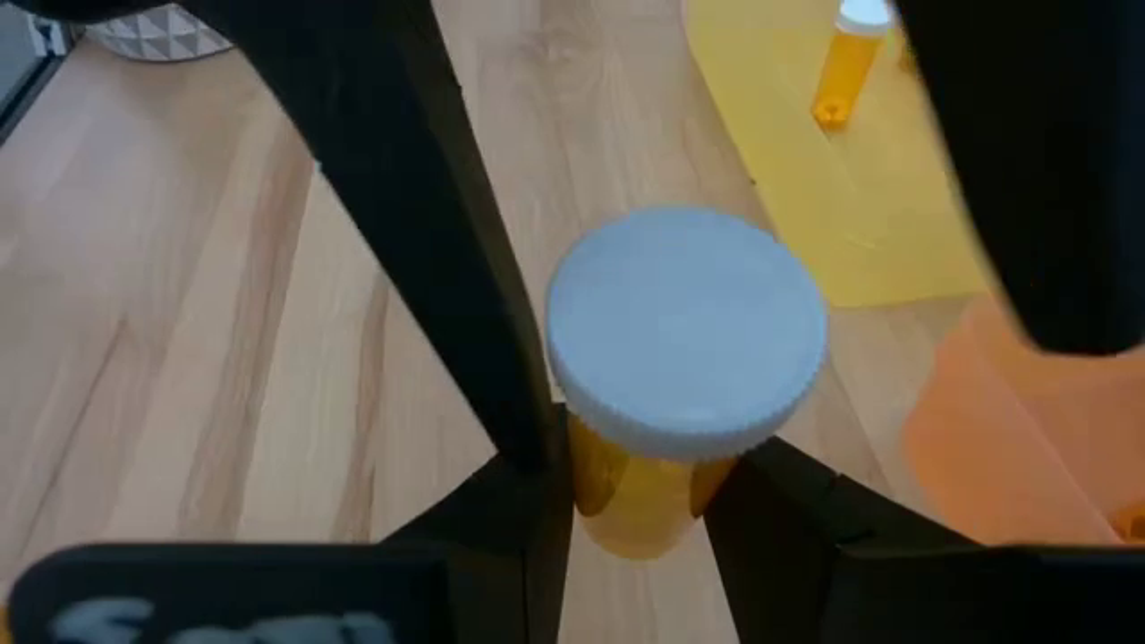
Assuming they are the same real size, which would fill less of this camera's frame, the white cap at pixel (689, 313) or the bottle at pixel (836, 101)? the bottle
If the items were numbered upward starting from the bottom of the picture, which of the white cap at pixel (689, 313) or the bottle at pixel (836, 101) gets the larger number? the bottle
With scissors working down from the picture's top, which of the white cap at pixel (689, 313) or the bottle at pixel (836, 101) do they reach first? the bottle
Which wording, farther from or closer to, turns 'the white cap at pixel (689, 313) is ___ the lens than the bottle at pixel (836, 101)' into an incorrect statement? farther from
